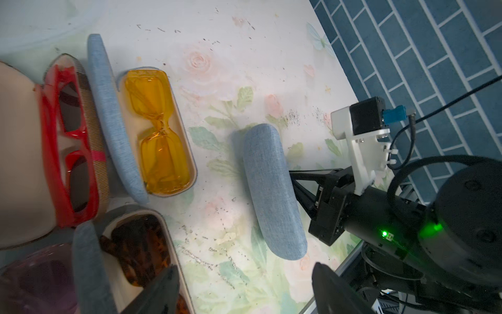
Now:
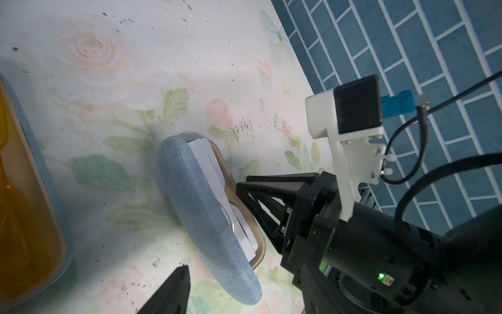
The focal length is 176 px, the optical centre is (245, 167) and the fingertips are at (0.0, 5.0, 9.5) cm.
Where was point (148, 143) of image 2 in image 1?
[229, 123]
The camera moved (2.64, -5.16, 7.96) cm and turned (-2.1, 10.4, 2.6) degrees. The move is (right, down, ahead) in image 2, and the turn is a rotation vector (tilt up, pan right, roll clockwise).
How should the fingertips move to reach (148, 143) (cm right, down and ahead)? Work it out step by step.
Same point in image 1: (229, 123)
Lens distortion: small
With the camera's turn undone = (229, 123) rotated by (2.1, -10.4, -2.6) degrees = (193, 116)
Parallax in x = 193 - 148 = 45 px
Pixels from centre = 193 - 245 = -52 px
Depth = (focal length · move right - pixels from centre · move ahead) / parallax = (176 · 2.64 - (-52) · 7.96) / 45 = (464.64 - (-413.92)) / 45 = 878.56 / 45 = 19.5 cm
Right of the camera ≈ -10.7 cm
Down from the camera ≈ -2.5 cm
From the fingertips = (right, down, depth) - fingertips = (-10.7, -2.5, 19.5) - (0.0, 5.0, 9.5) = (-10.7, -7.5, 10.0) cm
Would the fingertips close on that exact spot? no
